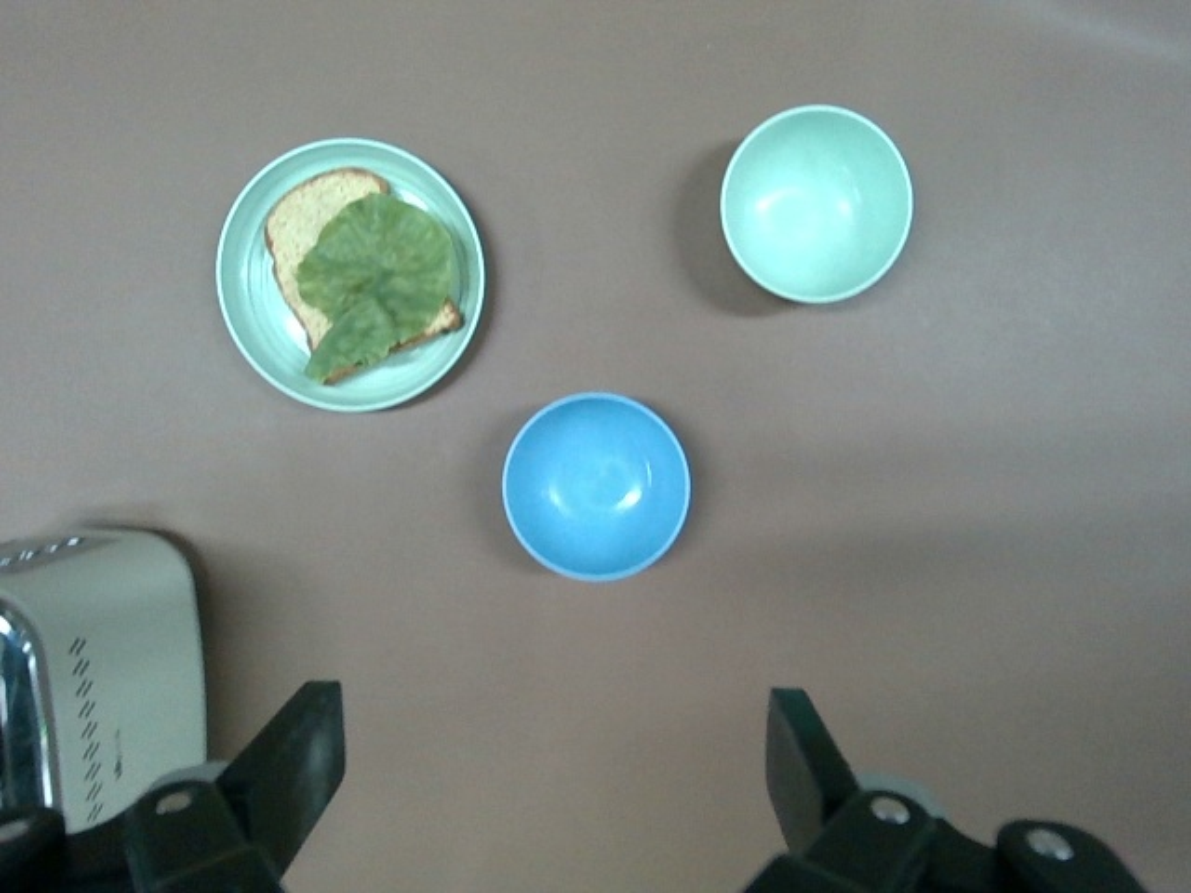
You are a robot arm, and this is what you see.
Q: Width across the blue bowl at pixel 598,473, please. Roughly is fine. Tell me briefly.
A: About 5 inches across.
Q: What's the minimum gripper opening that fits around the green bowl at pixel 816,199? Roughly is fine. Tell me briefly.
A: Probably around 5 inches.
